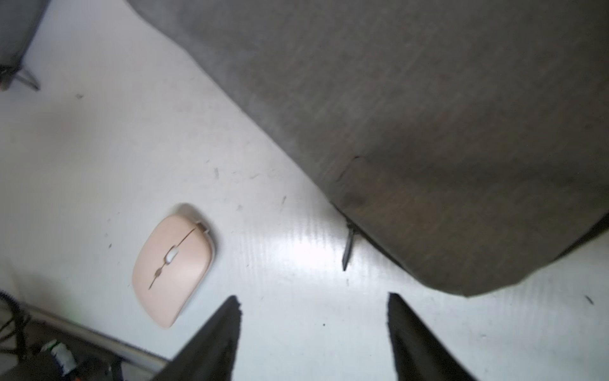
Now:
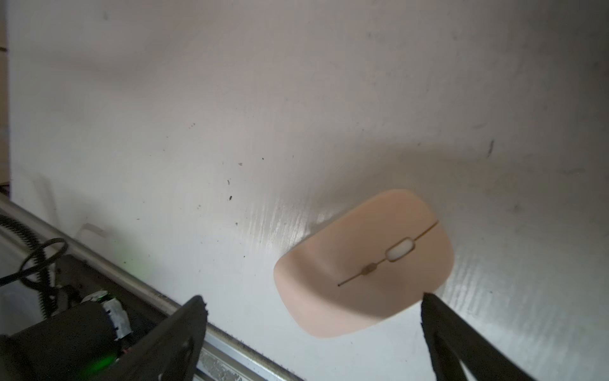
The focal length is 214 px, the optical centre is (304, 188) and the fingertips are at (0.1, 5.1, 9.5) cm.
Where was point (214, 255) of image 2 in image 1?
[113, 290]
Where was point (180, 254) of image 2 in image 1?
[96, 296]
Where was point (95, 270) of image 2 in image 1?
[50, 326]
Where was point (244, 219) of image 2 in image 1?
[121, 257]
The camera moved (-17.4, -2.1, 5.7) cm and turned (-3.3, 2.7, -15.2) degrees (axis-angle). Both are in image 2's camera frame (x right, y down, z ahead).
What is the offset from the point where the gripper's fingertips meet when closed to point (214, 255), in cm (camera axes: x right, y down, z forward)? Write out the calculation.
Match in image 1: (113, 290)
Lens distortion: small
Corrected for the turn = (113, 290) rotated by (3.3, -2.7, 15.2) degrees = (79, 224)
Shift in x = 79 - 214 = -135 px
Pixels from centre = 79 - 304 = -225 px
Depth = (focal length · move right - pixels from centre · move ahead) / shift = (214 · (-17.4) - (-225) · 5.7) / (-135) = (-3723.6 - (-1282.5)) / (-135) = -2441.1 / (-135) = 18.1 cm
Right of the camera ≈ -7.7 cm
Down from the camera ≈ 5.3 cm
From the fingertips = (right, down, depth) - fingertips = (-7.7, 5.3, 18.1) - (0.1, 5.1, 9.5) = (-7.8, 0.2, 8.6) cm
Between the fingers? no
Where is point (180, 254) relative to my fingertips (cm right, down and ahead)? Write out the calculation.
Match in image 1: (96, 296)
Lens distortion: small
Corrected for the turn = (96, 296) rotated by (3.3, -2.7, 15.2) degrees = (59, 225)
Shift in x = 59 - 180 = -121 px
Pixels from centre = 59 - 304 = -245 px
Depth = (focal length · move right - pixels from centre · move ahead) / shift = (214 · (-17.4) - (-245) · 5.7) / (-121) = (-3723.6 - (-1396.5)) / (-121) = -2327.1 / (-121) = 19.2 cm
Right of the camera ≈ -11.2 cm
Down from the camera ≈ 5.5 cm
From the fingertips = (right, down, depth) - fingertips = (-11.2, 5.5, 19.2) - (0.1, 5.1, 9.5) = (-11.3, 0.4, 9.7) cm
Between the fingers? no
